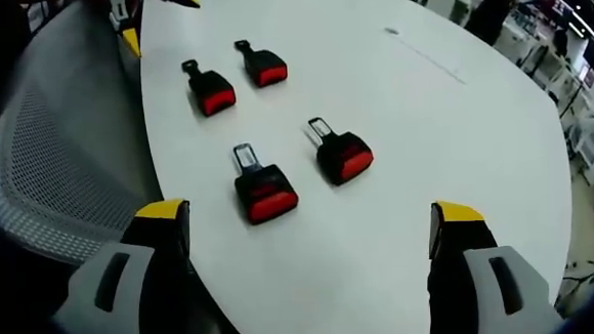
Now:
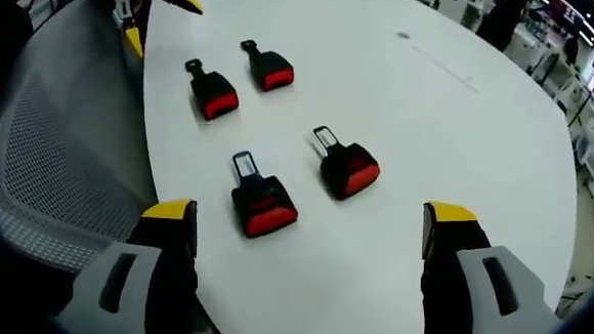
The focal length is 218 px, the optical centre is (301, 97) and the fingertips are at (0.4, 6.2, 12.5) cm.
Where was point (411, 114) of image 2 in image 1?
[401, 105]
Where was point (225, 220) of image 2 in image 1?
[229, 208]
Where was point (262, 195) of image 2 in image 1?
[264, 183]
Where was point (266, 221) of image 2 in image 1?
[269, 208]
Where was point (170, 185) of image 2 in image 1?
[172, 180]
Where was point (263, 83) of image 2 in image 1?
[258, 80]
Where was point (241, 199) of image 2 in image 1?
[243, 188]
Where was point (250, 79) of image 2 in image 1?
[245, 76]
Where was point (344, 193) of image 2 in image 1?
[341, 178]
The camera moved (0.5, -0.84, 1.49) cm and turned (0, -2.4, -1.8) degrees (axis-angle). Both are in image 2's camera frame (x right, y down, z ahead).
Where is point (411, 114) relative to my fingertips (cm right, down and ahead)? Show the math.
In image 1: (401, 105)
Lens distortion: small
With the camera's turn undone = (401, 105) rotated by (0, 2.4, 1.8) degrees = (412, 109)
Shift in y = 109 − 114 = -5 px, too small to triangulate
Estimated depth ≈ 31.5 cm
Right of the camera ≈ 17.5 cm
Down from the camera ≈ 2.6 cm
Offset = (right, down, depth) − fingertips = (17.5, 2.6, 31.5) − (0.4, 6.2, 12.5) = (17.1, -3.6, 19.0) cm
Between the fingers? no
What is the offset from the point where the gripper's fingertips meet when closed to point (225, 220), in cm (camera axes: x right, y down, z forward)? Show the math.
In image 1: (229, 208)
Lens distortion: too large to triangulate
Estimated depth ≈ 17.9 cm
Right of the camera ≈ -7.4 cm
Down from the camera ≈ 12.0 cm
Offset = (right, down, depth) − fingertips = (-7.4, 12.0, 17.9) − (0.4, 6.2, 12.5) = (-7.8, 5.8, 5.4) cm
Between the fingers? no
